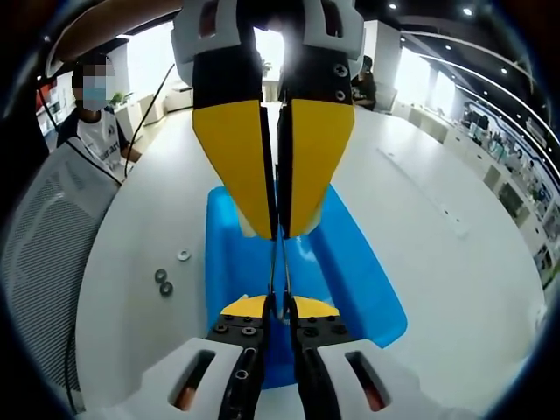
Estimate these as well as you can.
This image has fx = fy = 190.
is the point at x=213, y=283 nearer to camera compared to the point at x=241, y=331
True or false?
false
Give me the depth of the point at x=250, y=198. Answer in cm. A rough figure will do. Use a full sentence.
The z-distance from the camera to the point at x=250, y=198 is 6 cm.
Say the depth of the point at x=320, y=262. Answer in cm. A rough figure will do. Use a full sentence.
In camera coordinates, the point at x=320, y=262 has a depth of 18 cm.
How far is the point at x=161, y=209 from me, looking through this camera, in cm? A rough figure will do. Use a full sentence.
The z-distance from the camera to the point at x=161, y=209 is 22 cm.
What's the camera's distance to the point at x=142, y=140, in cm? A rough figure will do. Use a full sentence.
The distance between the camera and the point at x=142, y=140 comes out to 226 cm.
